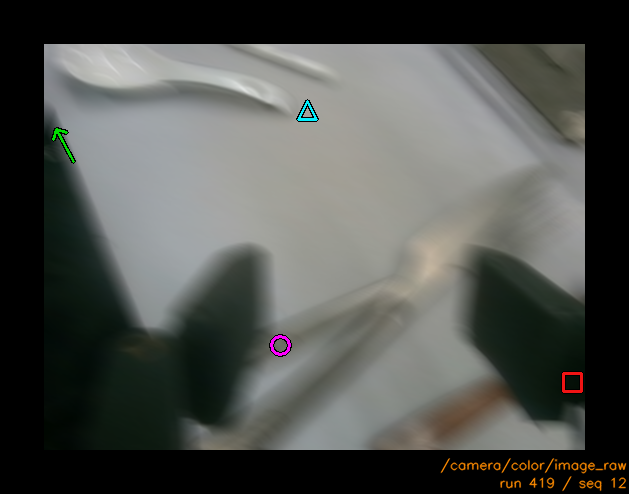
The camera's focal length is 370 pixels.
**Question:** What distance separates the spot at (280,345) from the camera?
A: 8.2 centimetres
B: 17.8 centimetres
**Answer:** B

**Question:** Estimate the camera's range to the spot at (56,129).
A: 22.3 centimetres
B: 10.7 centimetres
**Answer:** A

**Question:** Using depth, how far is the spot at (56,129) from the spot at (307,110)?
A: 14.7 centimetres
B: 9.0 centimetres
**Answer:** A

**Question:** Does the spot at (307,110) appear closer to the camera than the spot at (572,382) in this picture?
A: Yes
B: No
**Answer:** B

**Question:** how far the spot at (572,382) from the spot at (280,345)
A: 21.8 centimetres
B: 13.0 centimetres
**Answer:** B

